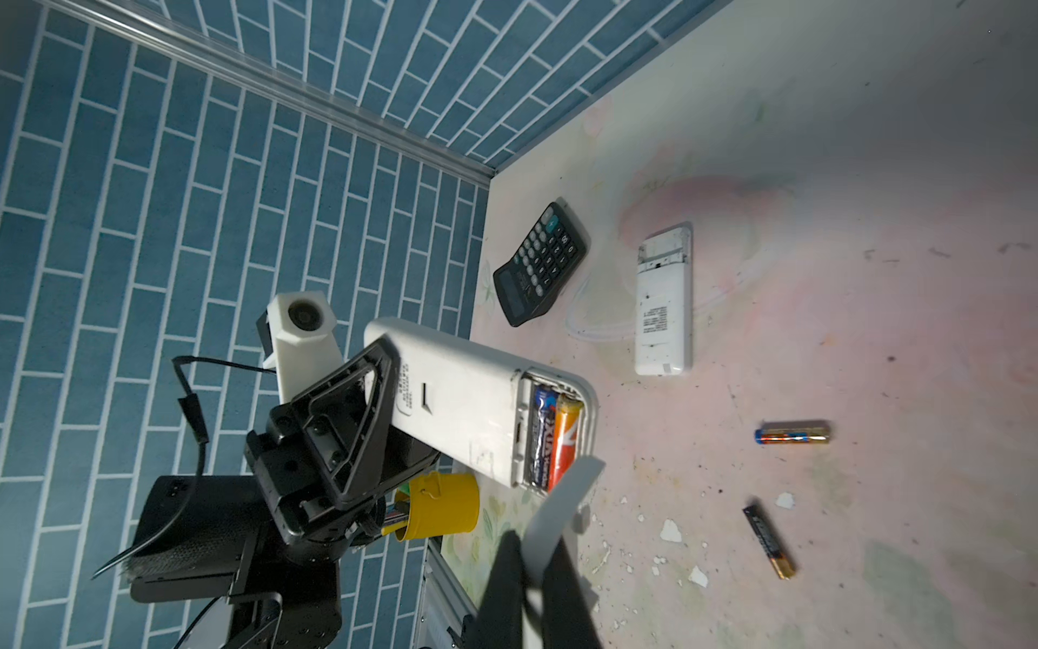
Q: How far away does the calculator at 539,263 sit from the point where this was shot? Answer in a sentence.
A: The calculator at 539,263 has a depth from the camera of 51.1cm.
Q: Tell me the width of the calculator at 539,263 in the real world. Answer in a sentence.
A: The true width of the calculator at 539,263 is 15.3cm.
